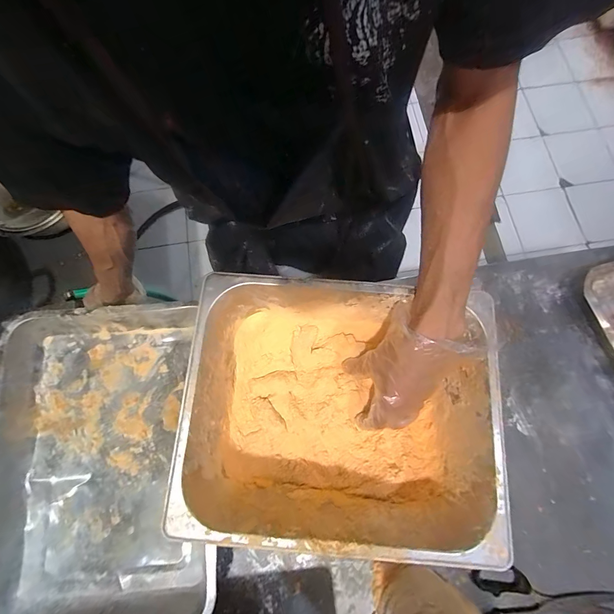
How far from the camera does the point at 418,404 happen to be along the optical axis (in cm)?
36.5

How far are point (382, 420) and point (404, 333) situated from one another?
0.110 metres

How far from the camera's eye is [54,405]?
0.443m

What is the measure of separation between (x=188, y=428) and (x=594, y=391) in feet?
1.815

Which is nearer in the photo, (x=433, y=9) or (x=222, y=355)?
(x=433, y=9)

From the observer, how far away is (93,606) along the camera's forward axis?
0.382m

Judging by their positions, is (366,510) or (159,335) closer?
(366,510)

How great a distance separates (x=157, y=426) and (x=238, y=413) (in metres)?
0.119

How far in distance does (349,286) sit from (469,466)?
23.6 centimetres

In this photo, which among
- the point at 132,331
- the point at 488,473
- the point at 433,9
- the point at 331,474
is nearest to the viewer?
the point at 433,9

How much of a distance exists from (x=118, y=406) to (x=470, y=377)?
470 millimetres

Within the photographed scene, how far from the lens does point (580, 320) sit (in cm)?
48.4

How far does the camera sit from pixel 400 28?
181 millimetres

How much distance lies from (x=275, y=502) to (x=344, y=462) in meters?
0.108

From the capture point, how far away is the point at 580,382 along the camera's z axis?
460 millimetres

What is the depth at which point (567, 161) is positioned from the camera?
1462mm

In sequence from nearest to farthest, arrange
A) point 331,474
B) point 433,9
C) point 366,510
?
point 433,9
point 366,510
point 331,474

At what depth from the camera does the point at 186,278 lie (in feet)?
4.486

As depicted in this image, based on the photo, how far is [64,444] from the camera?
1.427ft

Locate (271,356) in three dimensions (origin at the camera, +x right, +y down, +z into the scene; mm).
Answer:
(-52, 73, 465)

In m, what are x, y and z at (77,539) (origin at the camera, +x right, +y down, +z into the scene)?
(-0.296, 0.300, 0.407)

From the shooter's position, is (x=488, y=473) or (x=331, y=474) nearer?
(x=488, y=473)

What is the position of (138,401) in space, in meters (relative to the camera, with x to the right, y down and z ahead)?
(-0.243, 0.137, 0.454)
